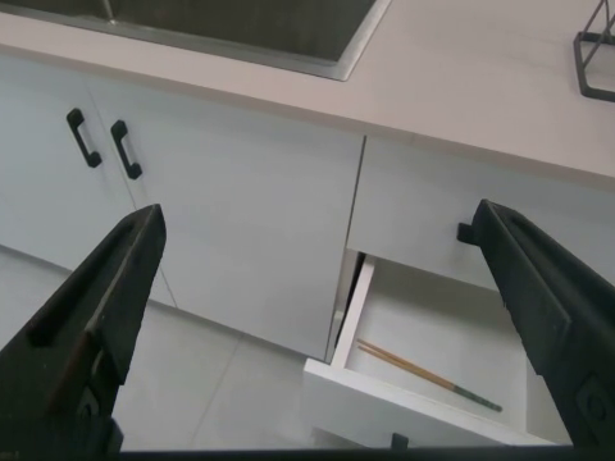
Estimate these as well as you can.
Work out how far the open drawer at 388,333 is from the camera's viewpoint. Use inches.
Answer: 25.7 inches
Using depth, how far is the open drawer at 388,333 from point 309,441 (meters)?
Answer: 0.318 meters
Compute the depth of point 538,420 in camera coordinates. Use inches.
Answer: 22.3 inches
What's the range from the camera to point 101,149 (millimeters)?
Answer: 545 millimeters
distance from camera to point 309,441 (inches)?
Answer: 31.7 inches
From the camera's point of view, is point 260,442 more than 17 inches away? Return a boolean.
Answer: True
